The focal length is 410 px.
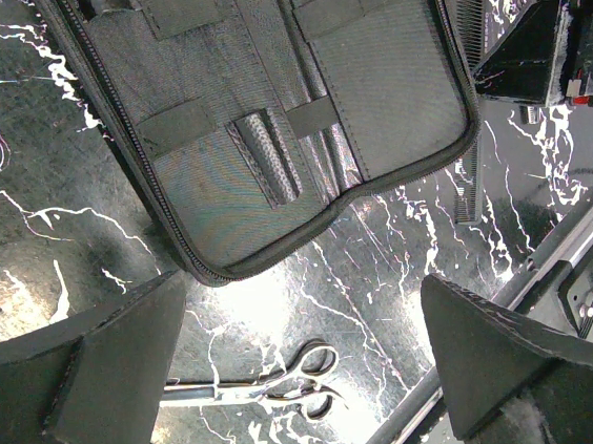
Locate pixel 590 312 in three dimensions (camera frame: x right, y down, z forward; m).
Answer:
(0.295, 0.091, 0.398)

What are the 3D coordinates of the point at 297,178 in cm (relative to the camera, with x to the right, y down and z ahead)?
(0.0, -2.6, 24.6)

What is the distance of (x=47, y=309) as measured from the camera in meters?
0.203

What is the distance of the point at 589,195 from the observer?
1.314 feet

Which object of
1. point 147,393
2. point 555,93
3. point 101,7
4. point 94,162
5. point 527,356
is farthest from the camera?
point 555,93

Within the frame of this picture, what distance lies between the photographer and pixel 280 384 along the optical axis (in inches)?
10.35

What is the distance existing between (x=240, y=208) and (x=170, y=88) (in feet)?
0.231

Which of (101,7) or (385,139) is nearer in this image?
(101,7)

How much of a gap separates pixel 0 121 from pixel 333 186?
6.90 inches

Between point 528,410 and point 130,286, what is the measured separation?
0.195m

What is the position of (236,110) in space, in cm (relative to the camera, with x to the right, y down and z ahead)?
(-3.3, -6.1, 22.5)

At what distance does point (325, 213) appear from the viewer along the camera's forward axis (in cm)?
25.7

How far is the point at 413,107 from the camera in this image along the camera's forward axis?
259 mm

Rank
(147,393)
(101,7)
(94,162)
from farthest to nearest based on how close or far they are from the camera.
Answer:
(94,162), (101,7), (147,393)

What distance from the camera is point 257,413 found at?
25.8 cm

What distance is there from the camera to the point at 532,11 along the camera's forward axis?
242 mm

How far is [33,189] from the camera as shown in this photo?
19.7 centimetres

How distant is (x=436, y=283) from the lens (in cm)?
13.4

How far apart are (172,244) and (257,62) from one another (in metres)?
0.111

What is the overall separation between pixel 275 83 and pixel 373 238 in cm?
12.3

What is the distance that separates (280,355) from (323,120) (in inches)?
5.93

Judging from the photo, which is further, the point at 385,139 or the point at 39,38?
the point at 385,139

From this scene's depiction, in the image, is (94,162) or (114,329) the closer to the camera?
(114,329)
